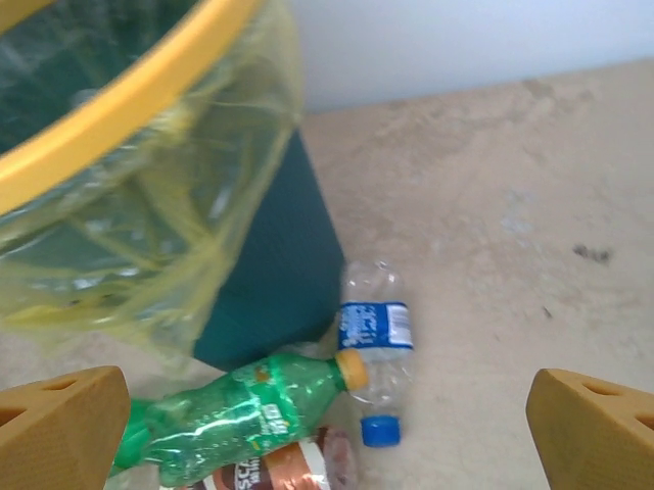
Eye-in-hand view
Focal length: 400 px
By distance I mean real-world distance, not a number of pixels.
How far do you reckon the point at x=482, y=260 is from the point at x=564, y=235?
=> Close to 7.9 centimeters.
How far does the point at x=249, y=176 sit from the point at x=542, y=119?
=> I get 40.3 centimeters.
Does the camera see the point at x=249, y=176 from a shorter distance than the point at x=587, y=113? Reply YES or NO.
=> YES
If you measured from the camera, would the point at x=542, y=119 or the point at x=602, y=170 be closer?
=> Pretty sure it's the point at x=602, y=170.
